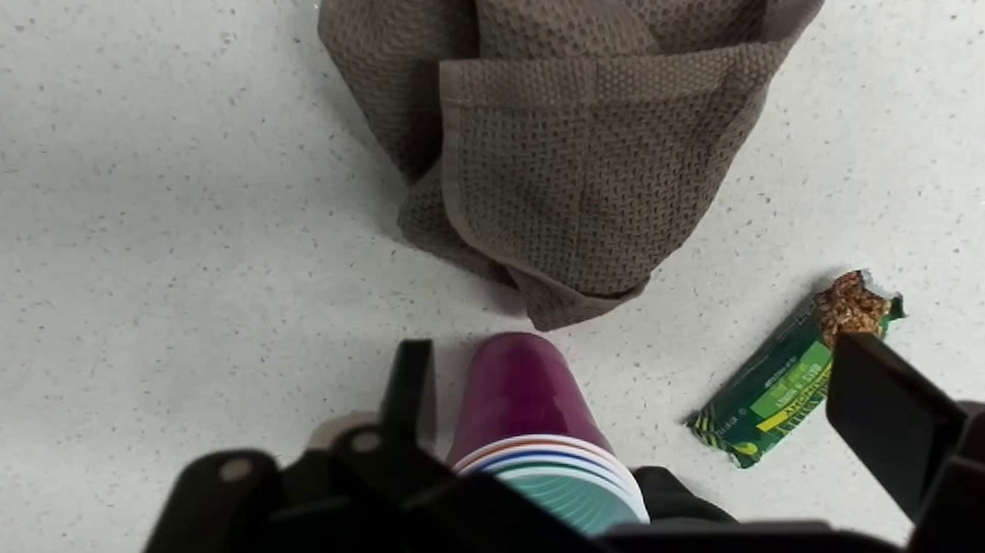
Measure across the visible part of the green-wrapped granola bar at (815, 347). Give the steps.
Real size: about 12.4 cm
Edges: (715, 449), (876, 286)
Size in pixels = sqrt((876 - 715)^2 + (449 - 286)^2) = 229 px
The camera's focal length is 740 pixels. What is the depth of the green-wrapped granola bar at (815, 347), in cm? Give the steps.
Distance = focal length * real size / size in pixels = 740 * 12.4 / 229 = 40.1 cm
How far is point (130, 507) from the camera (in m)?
0.45
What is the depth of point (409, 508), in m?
0.10
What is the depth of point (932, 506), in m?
0.09
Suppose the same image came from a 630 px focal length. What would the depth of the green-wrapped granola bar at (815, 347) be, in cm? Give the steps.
Distance = focal length * real size / size in pixels = 630 * 12.4 / 229 = 34.1 cm
